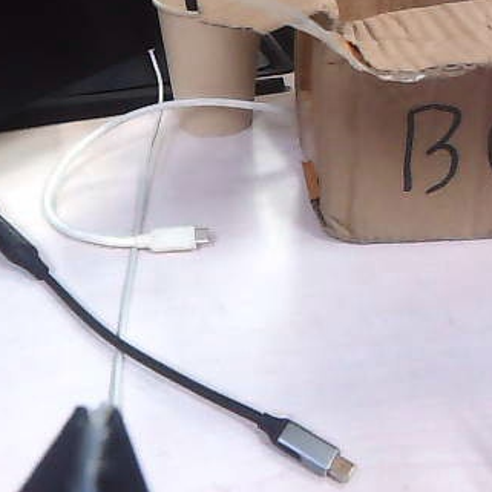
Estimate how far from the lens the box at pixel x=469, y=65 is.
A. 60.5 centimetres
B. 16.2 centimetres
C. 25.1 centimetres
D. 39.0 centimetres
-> C
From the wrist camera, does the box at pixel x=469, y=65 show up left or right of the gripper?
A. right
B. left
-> A
